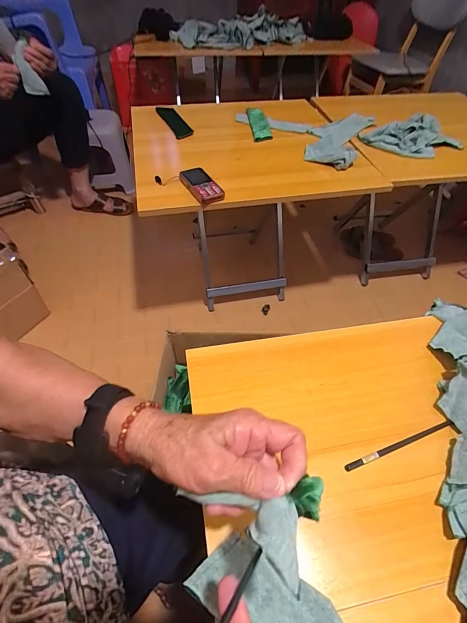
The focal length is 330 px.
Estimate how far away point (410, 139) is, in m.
0.87
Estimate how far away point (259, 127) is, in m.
0.98
